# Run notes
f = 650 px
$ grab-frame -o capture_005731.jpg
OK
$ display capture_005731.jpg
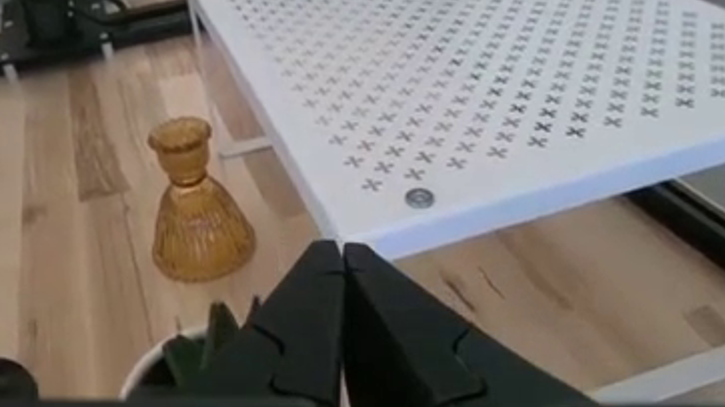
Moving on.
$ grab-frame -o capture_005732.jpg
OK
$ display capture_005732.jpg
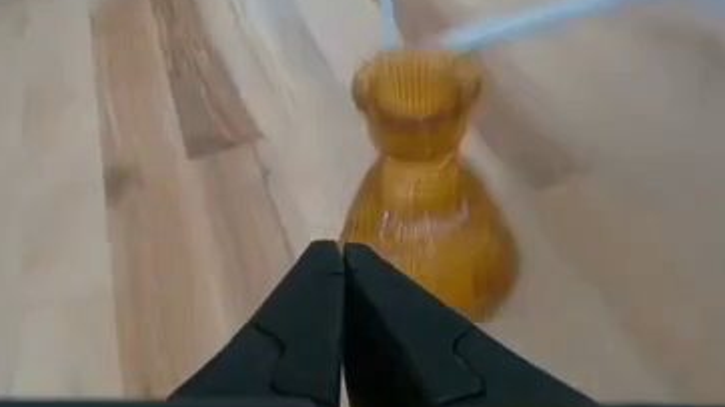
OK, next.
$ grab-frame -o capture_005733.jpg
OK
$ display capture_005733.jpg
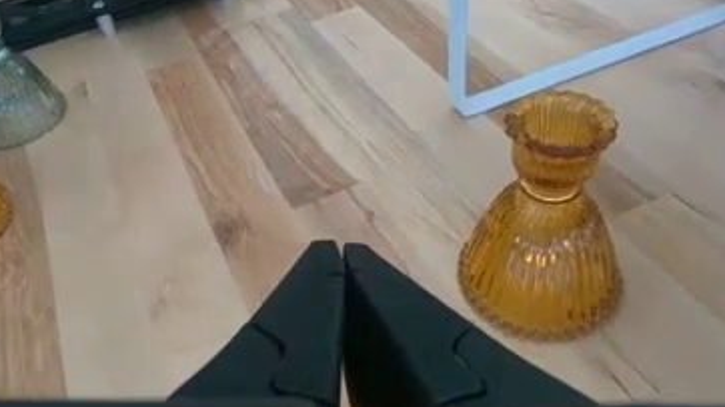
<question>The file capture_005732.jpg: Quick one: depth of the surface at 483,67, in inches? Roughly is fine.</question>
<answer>13</answer>
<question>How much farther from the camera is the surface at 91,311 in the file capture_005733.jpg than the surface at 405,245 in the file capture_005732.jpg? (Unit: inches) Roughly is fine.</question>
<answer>3</answer>
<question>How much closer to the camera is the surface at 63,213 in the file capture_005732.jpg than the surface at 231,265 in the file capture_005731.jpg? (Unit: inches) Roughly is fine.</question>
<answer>4</answer>
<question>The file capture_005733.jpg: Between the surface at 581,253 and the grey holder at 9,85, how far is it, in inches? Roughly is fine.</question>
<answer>14</answer>
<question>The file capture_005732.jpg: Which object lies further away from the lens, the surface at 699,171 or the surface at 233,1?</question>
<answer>surface at 233,1</answer>
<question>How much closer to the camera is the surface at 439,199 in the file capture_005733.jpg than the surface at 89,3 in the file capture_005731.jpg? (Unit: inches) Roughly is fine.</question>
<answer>14</answer>
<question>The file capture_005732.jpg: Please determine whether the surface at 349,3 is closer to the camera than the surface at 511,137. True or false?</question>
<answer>False</answer>
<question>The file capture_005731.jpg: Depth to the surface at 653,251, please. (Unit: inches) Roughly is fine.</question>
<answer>17</answer>
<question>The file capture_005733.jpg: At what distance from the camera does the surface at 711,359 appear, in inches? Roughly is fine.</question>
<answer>11</answer>
